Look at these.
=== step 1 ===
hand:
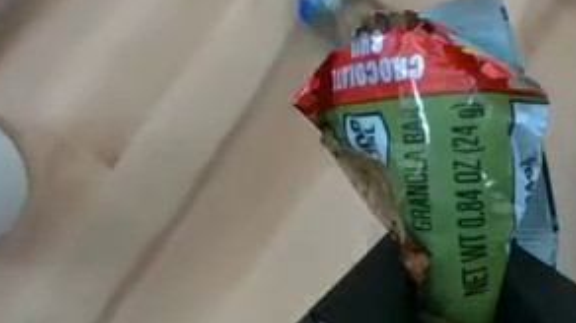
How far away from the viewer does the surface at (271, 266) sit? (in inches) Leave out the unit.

13.5

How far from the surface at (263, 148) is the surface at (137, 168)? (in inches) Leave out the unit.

2.5

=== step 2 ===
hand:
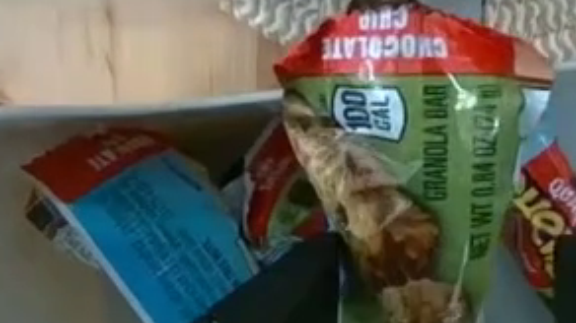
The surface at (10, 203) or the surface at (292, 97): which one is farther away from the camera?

surface at (10, 203)

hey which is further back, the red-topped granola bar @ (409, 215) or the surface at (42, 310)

surface at (42, 310)

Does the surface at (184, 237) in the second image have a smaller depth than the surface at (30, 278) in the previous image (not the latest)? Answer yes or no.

Yes

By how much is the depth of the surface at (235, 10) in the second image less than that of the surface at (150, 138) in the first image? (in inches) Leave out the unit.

7.3

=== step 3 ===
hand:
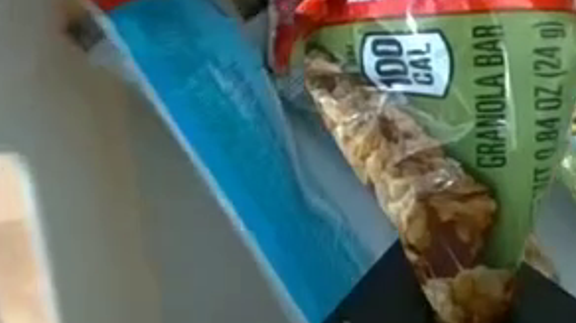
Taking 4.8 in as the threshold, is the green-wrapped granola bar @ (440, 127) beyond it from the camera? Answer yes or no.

No

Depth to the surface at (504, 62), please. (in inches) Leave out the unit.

2.9

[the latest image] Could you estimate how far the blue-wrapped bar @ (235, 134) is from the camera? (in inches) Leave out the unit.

5.3

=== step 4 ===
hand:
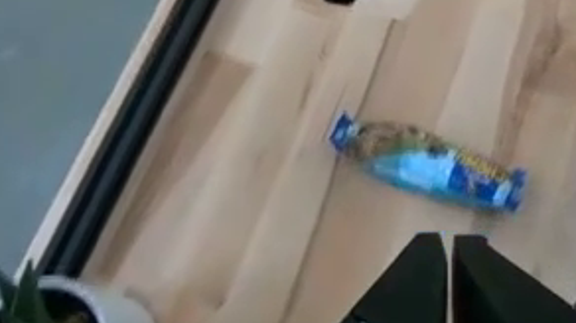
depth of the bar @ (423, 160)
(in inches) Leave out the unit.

15.7

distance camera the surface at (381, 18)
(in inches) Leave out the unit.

18.0

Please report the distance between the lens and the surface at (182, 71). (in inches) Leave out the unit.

18.6

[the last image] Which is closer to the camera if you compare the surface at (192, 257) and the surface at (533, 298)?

surface at (533, 298)

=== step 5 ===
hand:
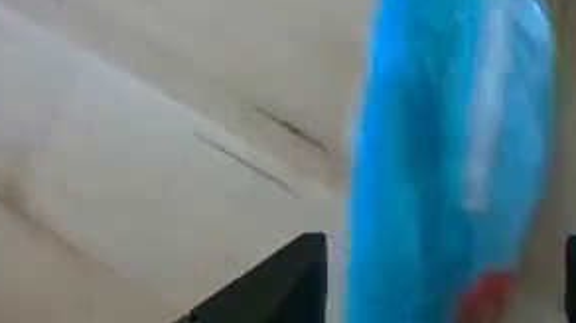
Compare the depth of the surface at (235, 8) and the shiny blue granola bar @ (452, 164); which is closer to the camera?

shiny blue granola bar @ (452, 164)

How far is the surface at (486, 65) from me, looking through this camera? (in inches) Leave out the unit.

4.5

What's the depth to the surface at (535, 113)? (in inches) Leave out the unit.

4.5

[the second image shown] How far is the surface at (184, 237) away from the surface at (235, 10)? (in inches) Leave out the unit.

2.3

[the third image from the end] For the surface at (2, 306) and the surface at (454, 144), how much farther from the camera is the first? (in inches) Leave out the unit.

4.4

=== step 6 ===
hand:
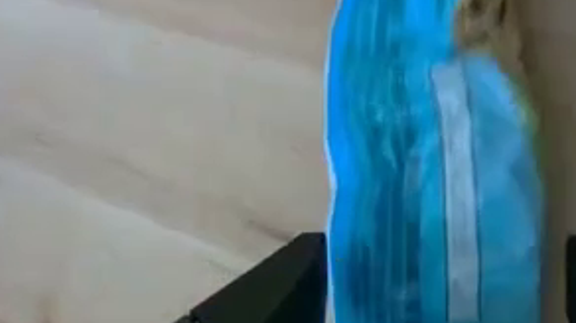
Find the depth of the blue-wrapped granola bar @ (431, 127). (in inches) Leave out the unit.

3.9

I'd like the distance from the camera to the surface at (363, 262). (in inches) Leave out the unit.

4.0

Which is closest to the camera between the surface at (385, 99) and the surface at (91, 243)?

surface at (385, 99)

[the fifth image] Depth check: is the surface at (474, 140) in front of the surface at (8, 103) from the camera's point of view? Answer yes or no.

Yes

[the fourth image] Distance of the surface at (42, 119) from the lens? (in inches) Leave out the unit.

57.5

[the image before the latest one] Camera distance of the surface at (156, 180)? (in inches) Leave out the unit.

6.5

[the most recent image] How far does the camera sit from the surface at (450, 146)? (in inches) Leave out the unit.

3.8

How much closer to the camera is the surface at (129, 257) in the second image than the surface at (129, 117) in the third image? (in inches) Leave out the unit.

1.5

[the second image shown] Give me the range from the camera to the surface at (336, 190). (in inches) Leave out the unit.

3.6

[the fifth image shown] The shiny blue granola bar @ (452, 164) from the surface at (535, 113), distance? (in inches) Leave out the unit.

0.7

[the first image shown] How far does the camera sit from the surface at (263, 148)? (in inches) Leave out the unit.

13.3

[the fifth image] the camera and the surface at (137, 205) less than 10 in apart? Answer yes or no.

Yes

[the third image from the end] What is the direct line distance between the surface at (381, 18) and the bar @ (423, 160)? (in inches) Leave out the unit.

4.7

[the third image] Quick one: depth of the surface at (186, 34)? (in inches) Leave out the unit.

5.1

